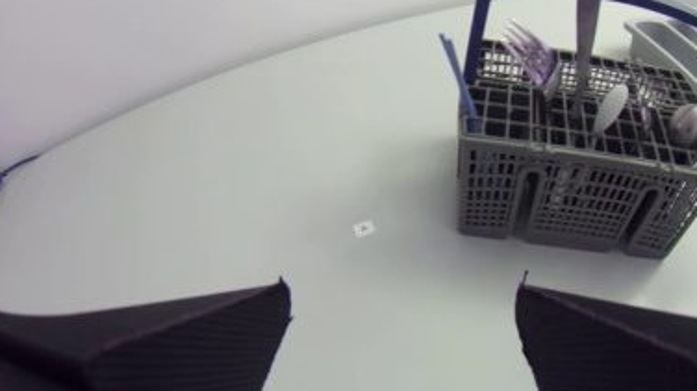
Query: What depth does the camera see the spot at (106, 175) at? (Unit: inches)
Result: 20.3 inches
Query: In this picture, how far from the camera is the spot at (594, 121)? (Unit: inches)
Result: 11.0 inches
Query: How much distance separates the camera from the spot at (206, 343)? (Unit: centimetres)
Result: 7.0 centimetres
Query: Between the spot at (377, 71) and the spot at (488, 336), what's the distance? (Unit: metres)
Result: 0.389 metres
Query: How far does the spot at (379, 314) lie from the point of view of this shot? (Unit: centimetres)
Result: 33.5 centimetres
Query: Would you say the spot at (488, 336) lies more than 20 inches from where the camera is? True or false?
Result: false
